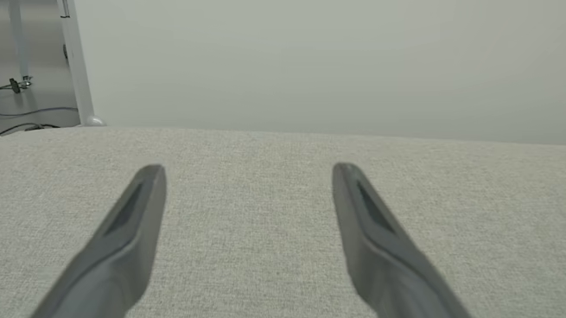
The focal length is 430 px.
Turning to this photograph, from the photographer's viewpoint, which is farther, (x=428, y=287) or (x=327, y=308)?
(x=327, y=308)

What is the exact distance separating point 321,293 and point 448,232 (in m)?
0.118

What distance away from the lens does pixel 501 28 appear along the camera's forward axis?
62.9 centimetres

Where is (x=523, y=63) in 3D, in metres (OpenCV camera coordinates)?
(0.351, -0.141, 0.657)

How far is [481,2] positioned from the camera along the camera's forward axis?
612 mm

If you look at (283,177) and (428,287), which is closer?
(428,287)

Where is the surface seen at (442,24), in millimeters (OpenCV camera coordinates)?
(228, -194, 630)

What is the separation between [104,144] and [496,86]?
1.892 ft

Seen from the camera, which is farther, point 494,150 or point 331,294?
point 494,150

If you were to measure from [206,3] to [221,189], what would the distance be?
14.80 inches

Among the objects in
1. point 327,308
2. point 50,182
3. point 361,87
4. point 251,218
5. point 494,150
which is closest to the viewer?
point 327,308

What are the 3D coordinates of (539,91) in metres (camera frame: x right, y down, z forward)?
(0.387, -0.104, 0.680)

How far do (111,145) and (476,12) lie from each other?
52.6 cm

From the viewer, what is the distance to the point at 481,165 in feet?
1.404

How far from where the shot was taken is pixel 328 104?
70.5 cm

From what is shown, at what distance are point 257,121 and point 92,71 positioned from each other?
0.300 m

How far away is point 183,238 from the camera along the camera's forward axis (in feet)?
1.002

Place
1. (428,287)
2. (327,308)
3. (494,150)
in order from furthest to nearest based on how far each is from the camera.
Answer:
1. (494,150)
2. (327,308)
3. (428,287)

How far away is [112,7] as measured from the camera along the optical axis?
24.79 inches

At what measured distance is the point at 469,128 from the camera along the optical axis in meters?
0.719

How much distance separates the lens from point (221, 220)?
1.060ft

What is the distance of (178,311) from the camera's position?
9.92 inches

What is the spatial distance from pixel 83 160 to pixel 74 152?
27 mm
